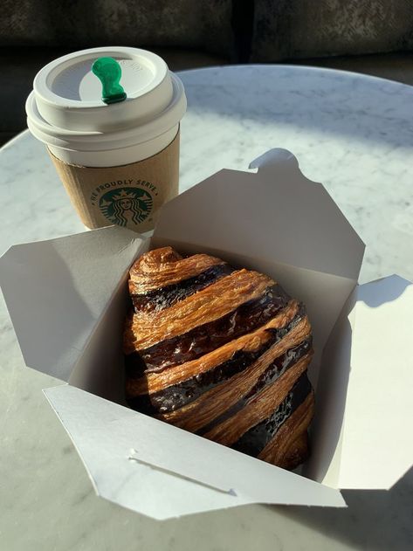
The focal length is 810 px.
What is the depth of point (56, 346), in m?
0.397
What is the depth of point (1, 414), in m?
0.443
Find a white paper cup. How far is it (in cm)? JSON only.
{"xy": [112, 134], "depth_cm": 45.0}
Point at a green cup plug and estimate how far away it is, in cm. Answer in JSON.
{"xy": [109, 79], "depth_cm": 44.1}
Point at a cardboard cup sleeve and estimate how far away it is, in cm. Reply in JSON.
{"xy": [122, 189], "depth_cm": 49.0}
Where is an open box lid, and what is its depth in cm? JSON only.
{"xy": [265, 218], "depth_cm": 44.8}
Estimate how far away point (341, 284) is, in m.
0.440
